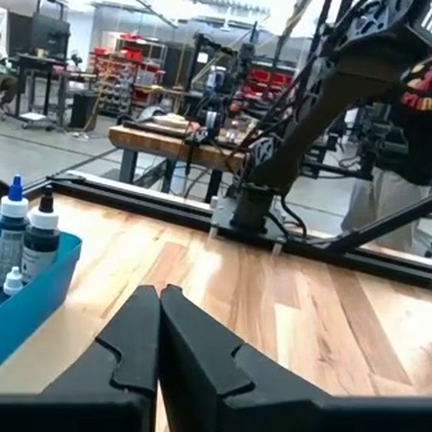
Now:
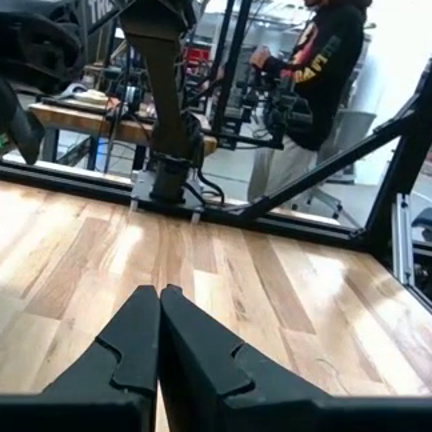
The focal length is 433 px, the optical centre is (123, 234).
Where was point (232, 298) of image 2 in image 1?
[316, 336]
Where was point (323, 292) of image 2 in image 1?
[419, 339]
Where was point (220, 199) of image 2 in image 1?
[302, 230]
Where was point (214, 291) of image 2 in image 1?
[296, 327]
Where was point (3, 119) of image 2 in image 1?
moved
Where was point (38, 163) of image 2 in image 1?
[119, 185]
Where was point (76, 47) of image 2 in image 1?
moved
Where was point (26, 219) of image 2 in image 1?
[107, 239]
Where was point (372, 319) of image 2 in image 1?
out of view
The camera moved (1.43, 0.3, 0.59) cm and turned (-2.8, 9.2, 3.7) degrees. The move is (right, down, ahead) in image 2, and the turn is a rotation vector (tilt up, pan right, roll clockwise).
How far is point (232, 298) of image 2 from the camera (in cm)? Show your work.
In image 1: (316, 336)
Lens distortion: small
Without the rotation = (316, 336) rotated by (2.8, -9.2, -3.7) degrees = (241, 299)
Shift in x = 241 - 232 = 9 px, too small to triangulate
Depth ≈ 52.9 cm
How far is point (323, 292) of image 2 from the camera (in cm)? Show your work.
In image 1: (419, 339)
Lens distortion: too large to triangulate
Depth ≈ 58.8 cm
